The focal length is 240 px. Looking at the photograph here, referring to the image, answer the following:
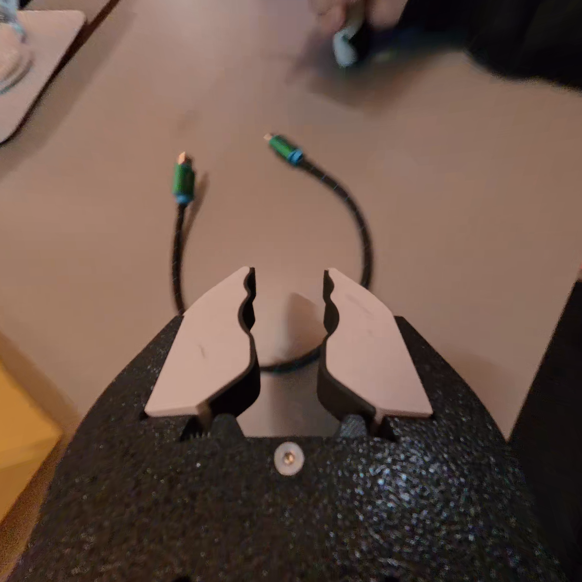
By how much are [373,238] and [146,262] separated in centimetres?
19.7

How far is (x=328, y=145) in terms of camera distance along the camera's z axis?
8.54 inches

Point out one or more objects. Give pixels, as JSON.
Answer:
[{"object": "braided HDMI cable", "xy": [362, 233]}]

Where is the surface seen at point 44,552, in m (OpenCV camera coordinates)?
(-0.041, 0.044, 0.041)

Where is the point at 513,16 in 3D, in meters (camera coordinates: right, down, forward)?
(0.160, -0.198, 0.176)

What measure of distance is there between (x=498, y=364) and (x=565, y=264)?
0.081 meters

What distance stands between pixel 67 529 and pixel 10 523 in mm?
254

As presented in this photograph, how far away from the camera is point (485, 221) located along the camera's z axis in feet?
0.579

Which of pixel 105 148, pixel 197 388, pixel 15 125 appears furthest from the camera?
pixel 15 125

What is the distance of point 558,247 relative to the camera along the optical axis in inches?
6.45

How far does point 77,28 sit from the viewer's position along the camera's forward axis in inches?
12.91

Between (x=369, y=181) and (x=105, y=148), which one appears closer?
(x=369, y=181)

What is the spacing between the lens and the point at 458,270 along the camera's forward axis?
0.172m

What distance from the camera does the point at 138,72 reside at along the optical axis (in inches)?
11.38

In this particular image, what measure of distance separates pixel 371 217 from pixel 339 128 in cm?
9.3

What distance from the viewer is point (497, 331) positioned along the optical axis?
0.520ft

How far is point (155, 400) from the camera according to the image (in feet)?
0.208

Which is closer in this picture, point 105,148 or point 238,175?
point 238,175
